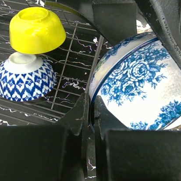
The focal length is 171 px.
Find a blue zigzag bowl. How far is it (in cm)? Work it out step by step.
Location: (26, 80)
Endpoints: (22, 101), (30, 54)
Apparent span = √((30 − 22)² + (101 − 54)²) = 48 px
Real span ≈ 8.7 cm
Distance = focal length × real span ÷ apparent span = 171 × 8.7 ÷ 48 = 31.0 cm
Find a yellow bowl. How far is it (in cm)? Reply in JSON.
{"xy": [37, 29], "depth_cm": 30.6}
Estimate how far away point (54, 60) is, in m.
0.410
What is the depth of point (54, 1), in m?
0.167
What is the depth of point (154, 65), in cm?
16.3
